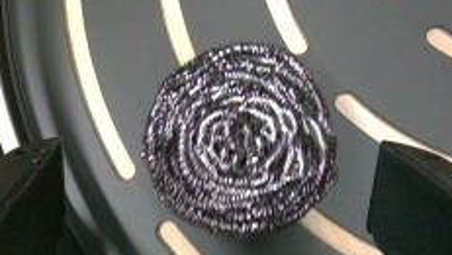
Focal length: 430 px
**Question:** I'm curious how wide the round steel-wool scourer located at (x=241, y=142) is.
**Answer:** Approx. 5 centimeters.

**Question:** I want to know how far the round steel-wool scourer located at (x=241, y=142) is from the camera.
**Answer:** Approx. 12 centimeters.

